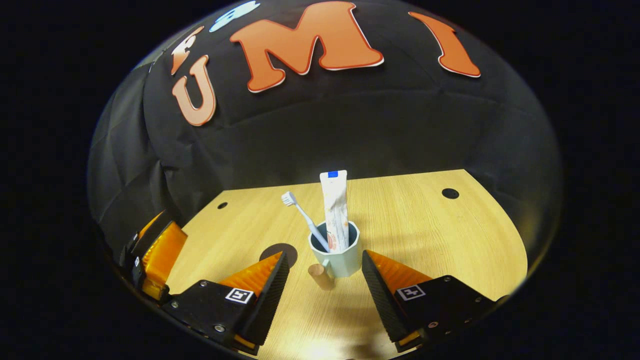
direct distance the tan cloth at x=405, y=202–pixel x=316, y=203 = tan cloth not found
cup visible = yes
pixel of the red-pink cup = not in view
